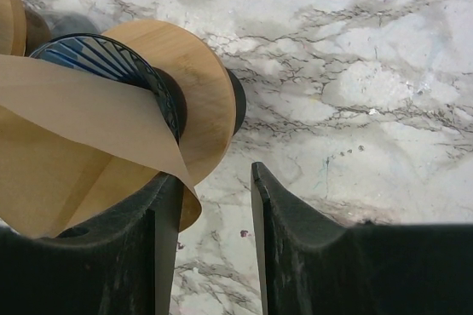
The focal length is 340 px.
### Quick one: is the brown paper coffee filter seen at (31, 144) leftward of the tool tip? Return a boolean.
true

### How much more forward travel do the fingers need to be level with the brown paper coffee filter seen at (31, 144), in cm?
0.8 cm

